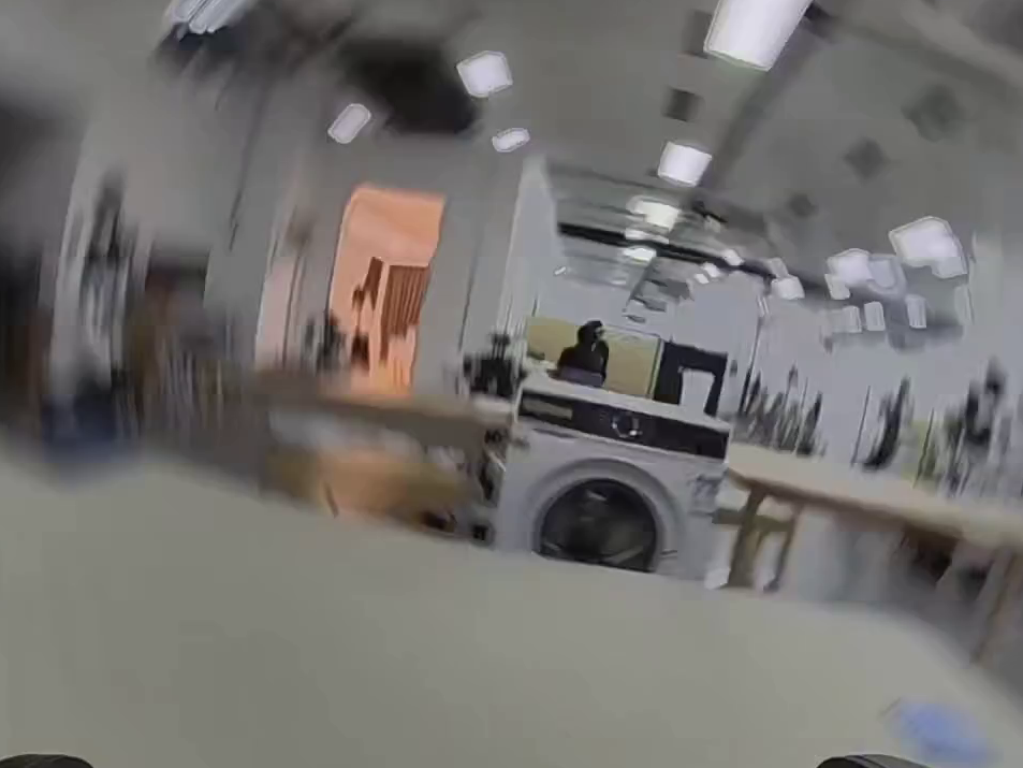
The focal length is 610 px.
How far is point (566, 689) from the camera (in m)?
0.661
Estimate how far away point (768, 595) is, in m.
0.897
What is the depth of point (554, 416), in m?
1.590
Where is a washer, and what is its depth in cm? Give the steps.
Location: (615, 482)
Edges: (506, 459), (717, 498)
Apparent size = √((717 − 506)² + (498 − 459)²) = 215 px
Actual size ≈ 58.6 cm
Depth = focal length × actual size / apparent size = 610 × 58.6 / 215 = 166.3 cm
